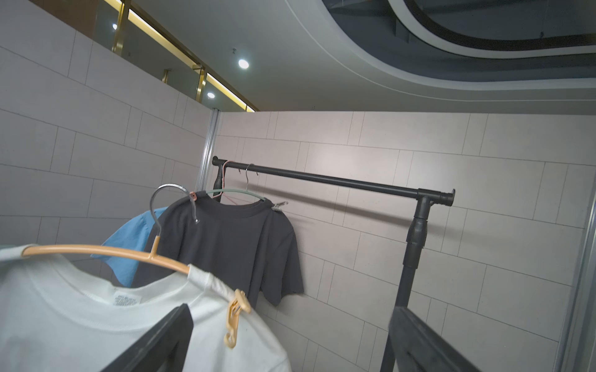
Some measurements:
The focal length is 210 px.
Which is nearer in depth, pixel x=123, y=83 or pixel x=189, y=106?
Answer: pixel x=123, y=83
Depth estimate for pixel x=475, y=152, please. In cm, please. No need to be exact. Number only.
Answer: 57
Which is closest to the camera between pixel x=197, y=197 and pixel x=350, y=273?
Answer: pixel x=197, y=197
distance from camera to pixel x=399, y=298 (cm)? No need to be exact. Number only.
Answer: 40
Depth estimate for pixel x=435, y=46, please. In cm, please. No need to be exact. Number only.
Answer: 144
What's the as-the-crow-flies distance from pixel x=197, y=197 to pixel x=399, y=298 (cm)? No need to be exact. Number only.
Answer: 50
